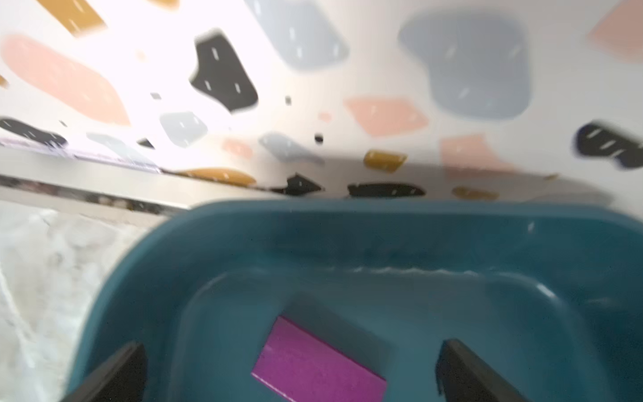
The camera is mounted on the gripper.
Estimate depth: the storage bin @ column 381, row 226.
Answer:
13.9 centimetres
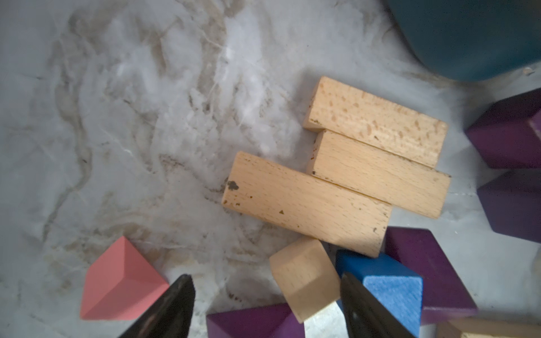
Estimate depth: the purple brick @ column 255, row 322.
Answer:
10.0 centimetres
